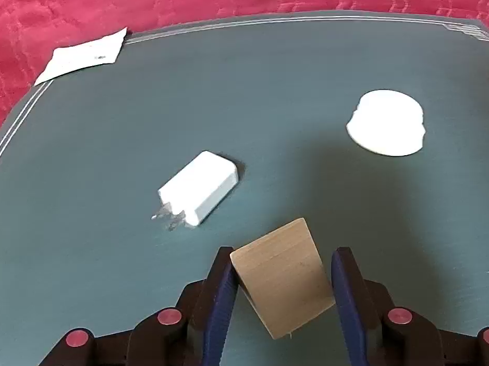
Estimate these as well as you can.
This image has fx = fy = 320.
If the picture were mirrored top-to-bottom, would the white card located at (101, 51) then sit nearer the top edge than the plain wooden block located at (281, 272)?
no
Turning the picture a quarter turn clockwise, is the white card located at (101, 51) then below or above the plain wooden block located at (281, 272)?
above
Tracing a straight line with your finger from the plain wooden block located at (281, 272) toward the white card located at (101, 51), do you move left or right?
left
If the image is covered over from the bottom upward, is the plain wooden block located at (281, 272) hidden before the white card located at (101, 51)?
yes
